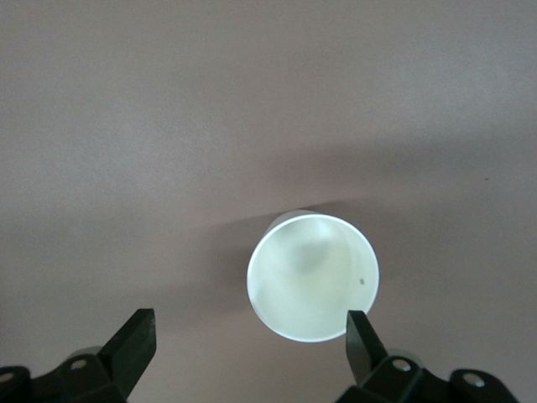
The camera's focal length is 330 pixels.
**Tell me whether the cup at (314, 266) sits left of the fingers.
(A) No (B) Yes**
A

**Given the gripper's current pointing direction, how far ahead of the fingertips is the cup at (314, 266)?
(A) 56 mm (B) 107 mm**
B

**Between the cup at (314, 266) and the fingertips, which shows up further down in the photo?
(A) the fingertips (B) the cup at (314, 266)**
A

